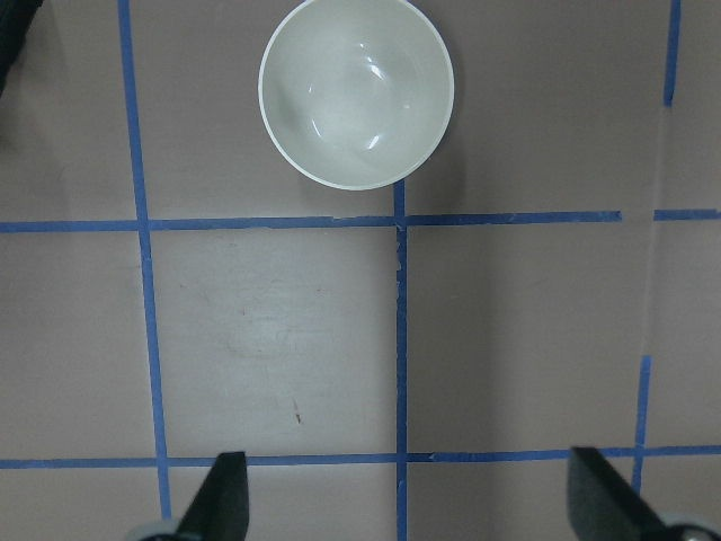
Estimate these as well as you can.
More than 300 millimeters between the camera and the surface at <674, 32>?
yep

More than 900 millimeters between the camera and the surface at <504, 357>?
nope

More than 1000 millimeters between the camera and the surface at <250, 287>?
nope

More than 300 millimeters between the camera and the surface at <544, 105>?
yep

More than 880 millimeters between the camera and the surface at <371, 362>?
nope

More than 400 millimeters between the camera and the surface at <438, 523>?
yep

